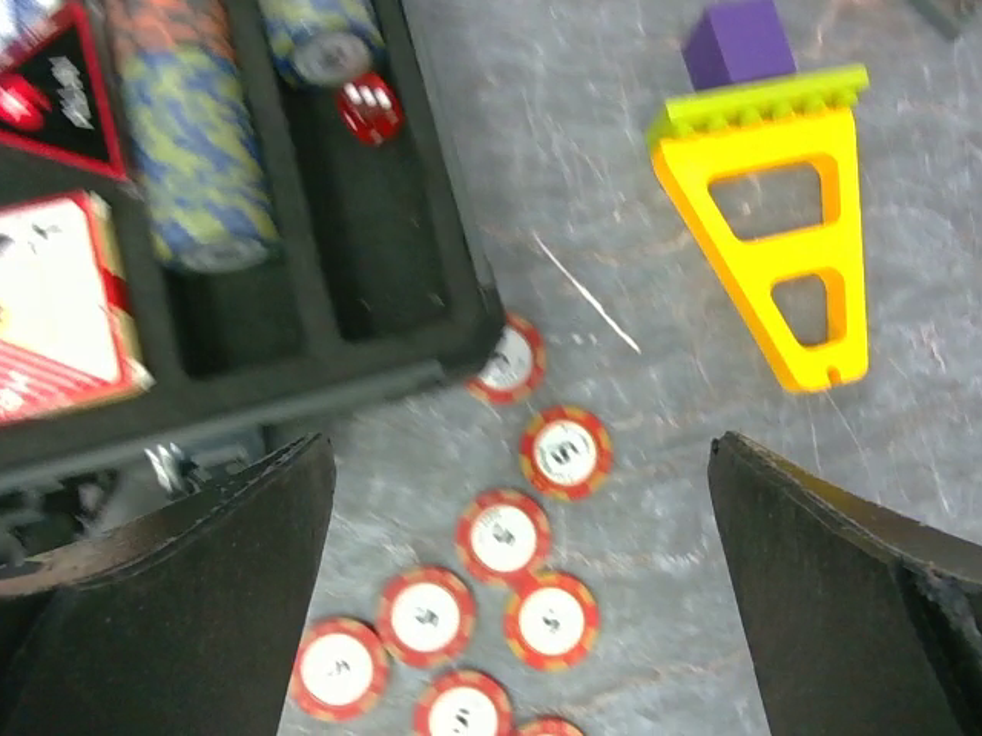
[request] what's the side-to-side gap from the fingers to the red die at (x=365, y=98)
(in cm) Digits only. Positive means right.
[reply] -5.8
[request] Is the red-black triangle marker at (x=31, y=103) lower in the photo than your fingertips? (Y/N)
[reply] N
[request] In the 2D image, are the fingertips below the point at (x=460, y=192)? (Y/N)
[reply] Y
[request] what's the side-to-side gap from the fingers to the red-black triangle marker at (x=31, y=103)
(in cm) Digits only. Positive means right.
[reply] -15.8
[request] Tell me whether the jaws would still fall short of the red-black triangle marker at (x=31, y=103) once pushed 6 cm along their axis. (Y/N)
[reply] Y
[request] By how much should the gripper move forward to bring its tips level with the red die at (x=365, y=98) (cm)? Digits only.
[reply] 15.1
